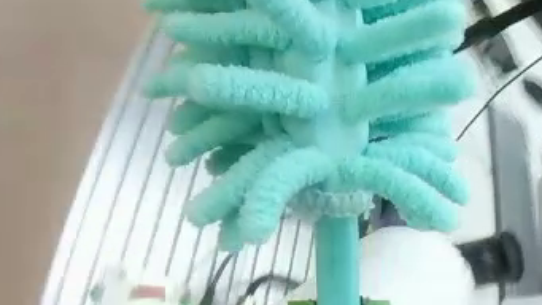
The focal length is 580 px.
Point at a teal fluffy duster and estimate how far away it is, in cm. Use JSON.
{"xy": [307, 8], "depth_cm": 10.0}
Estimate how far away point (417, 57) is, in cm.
11.2
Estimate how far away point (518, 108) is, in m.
1.207
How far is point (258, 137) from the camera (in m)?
0.116
